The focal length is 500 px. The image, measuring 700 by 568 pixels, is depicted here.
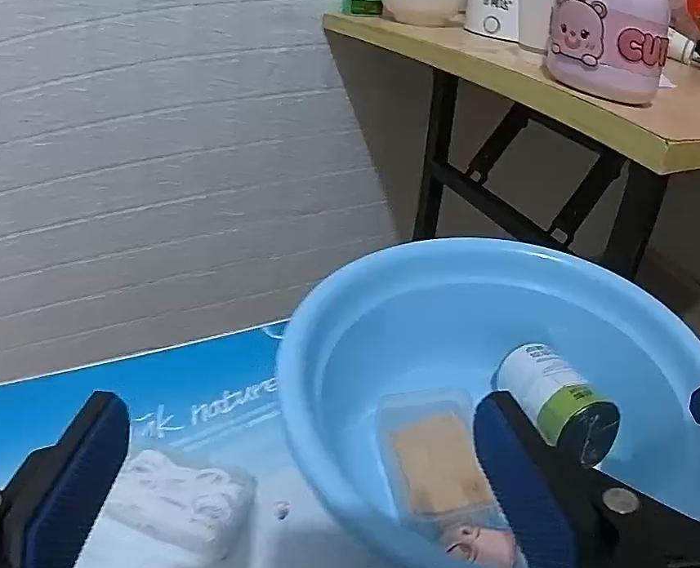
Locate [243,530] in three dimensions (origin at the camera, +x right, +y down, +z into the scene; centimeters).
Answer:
(-5.7, 14.1, 25.6)

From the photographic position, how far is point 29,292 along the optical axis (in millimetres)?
731

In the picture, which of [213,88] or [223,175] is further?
[223,175]

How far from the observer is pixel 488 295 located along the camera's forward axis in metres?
0.35

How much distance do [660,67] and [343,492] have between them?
392 mm

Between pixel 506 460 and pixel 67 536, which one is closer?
pixel 67 536

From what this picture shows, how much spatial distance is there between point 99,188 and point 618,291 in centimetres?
70.9

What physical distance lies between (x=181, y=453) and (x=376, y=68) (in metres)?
0.70

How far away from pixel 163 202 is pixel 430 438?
621mm

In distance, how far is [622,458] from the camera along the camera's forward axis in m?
0.28

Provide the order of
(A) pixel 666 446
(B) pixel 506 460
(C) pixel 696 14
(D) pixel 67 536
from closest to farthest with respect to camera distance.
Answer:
(D) pixel 67 536 → (B) pixel 506 460 → (A) pixel 666 446 → (C) pixel 696 14

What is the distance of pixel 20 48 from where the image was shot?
526mm

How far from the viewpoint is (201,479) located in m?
0.26

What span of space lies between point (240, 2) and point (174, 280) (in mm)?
485

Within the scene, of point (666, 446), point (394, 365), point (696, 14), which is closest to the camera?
point (666, 446)

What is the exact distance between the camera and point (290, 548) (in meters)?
0.25

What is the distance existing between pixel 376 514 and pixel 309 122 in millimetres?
723

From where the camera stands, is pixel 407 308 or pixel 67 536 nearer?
pixel 67 536

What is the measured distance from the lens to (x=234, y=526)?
250mm

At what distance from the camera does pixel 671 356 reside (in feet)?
0.89

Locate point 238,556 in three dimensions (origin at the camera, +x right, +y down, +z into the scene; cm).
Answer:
(-5.7, 15.1, 24.2)

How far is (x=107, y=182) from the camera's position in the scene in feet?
2.29

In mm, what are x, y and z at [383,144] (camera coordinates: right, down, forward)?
(63, -251, 886)
